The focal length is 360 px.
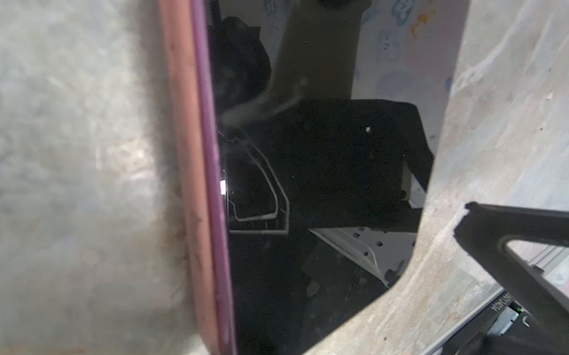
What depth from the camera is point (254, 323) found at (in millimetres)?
91

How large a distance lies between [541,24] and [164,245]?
0.564 ft

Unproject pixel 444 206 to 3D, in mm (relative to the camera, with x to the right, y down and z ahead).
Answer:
(74, 13, 181)

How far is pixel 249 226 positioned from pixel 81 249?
3.4cm

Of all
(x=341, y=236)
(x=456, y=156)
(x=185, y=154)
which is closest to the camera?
(x=185, y=154)

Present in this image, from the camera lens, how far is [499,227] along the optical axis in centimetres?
12.9

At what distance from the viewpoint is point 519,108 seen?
18.7 cm

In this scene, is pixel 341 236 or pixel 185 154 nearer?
pixel 185 154

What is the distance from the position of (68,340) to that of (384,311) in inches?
6.12

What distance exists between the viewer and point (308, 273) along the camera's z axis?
0.097 m

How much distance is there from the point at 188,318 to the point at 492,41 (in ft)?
0.448

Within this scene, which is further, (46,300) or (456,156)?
(456,156)

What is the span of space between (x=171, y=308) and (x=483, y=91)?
140 mm

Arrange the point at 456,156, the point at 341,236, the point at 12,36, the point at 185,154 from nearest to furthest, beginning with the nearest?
1. the point at 12,36
2. the point at 185,154
3. the point at 341,236
4. the point at 456,156

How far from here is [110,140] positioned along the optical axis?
0.060 meters

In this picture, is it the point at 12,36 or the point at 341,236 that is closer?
the point at 12,36

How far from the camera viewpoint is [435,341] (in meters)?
0.298

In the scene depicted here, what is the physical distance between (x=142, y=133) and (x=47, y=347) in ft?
0.153

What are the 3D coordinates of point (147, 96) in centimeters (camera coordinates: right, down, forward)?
(-2.5, -1.3, 6.1)

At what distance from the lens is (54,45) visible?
4.8 cm

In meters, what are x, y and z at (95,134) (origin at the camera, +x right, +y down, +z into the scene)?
(-0.033, -0.007, 0.058)

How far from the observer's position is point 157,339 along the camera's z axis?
0.089m

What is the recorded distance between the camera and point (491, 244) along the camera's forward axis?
0.434ft
